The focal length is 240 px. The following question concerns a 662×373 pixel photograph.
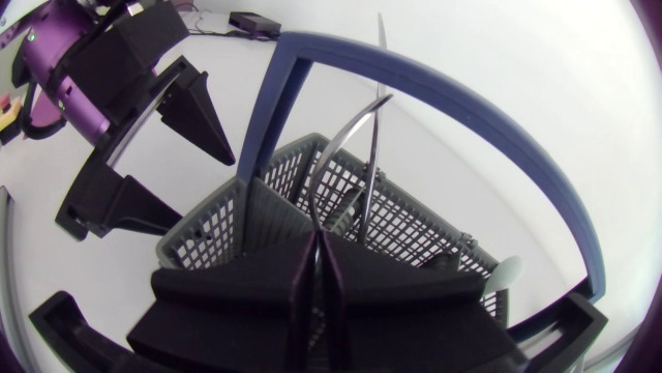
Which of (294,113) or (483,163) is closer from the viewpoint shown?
(294,113)

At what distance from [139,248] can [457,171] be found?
610 millimetres

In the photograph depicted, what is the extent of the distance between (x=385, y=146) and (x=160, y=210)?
16.23 inches

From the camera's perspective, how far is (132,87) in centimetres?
9.5

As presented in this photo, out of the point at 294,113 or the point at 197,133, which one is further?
the point at 294,113

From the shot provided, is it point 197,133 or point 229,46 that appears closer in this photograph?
point 197,133

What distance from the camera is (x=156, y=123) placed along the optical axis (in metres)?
0.296

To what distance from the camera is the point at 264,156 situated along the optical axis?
12.5 centimetres

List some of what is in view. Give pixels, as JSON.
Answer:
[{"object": "basket", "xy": [414, 222]}]

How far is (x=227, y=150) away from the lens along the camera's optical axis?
0.188 metres

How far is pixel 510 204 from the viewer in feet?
1.602

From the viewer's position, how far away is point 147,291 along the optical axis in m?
0.153

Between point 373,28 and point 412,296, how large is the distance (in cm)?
73.8

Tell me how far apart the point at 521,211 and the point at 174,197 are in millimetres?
761

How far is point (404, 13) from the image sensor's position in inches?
20.22

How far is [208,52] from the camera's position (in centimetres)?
53.0

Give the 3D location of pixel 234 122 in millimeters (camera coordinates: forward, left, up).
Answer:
(357, 141, 84)

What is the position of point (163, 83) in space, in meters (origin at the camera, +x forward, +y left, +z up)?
(0.137, 0.118, 0.068)
